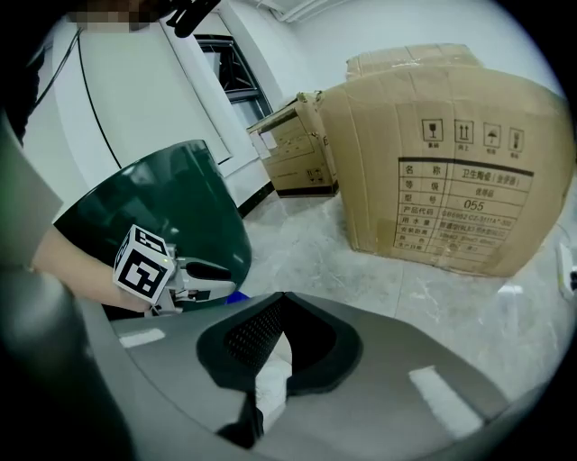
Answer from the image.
From where the picture was taken, point column 251, row 108 is about 131.9 centimeters away.
From where the picture was taken, point column 238, row 322 is about 6.4 centimeters away.
From where the picture was taken, point column 373, row 239 is about 34.3 centimeters away.
From where the picture was taken, point column 380, row 115 is about 15.1 centimeters away.
From where the picture was taken, point column 258, row 179 is about 109.0 centimeters away.
From where the picture was taken, point column 310, row 238 is about 57.1 centimeters away.
The distance between the lens and point column 274, row 201 is 102.6 centimeters.
